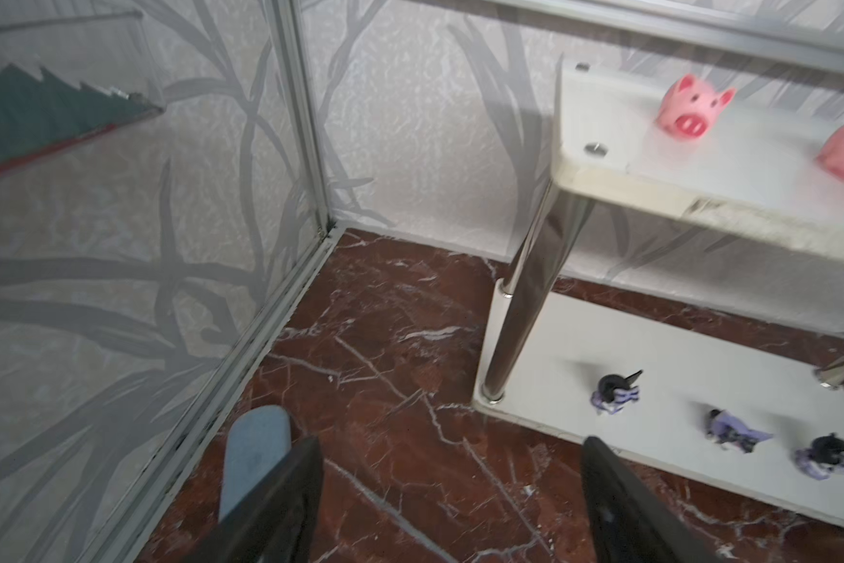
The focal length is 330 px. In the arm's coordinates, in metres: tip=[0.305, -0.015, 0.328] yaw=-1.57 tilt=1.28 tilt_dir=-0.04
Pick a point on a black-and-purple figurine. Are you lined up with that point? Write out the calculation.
Black-and-purple figurine: at (616, 392)
Going straight down, the gripper lands: below the image
Gap right in the image ≈ 0.203 m
Gap up in the image ≈ 0.136 m
Image right, in the arm's axes = (cos(yaw), sin(yaw)) = (cos(-1.57), sin(-1.57)) = (0.001, -1.000)
Image up, in the arm's axes = (-sin(yaw), cos(yaw)) = (1.000, 0.001)
Move = gap right × image right + gap up × image up = 0.203 × (0.001, -1.000) + 0.136 × (1.000, 0.001) = (0.136, -0.203) m
Target = tip + move = (0.305, -0.015) + (0.136, -0.203) = (0.441, -0.218) m
Distance to move = √(0.136² + (-0.203)²) = 0.244 m
Lined up (within 0.02 m)? 0.244 ≥ 0.02, so no
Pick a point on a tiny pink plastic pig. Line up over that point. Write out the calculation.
Tiny pink plastic pig: at (693, 105)
Going straight down, the gripper lands: below the image
Gap right in the image ≈ 0.142 m
Gap up in the image ≈ 0.176 m
Image right, in the arm's axes = (cos(yaw), sin(yaw)) = (cos(-1.57), sin(-1.57)) = (0.001, -1.000)
Image up, in the arm's axes = (-sin(yaw), cos(yaw)) = (1.000, 0.001)
Move = gap right × image right + gap up × image up = 0.142 × (0.001, -1.000) + 0.176 × (1.000, 0.001) = (0.176, -0.142) m
Target = tip + move = (0.305, -0.015) + (0.176, -0.142) = (0.481, -0.157) m
Distance to move = √(0.176² + (-0.142)²) = 0.226 m
Lined up before moving (within 0.02 m)? 0.226 ≥ 0.02, so no
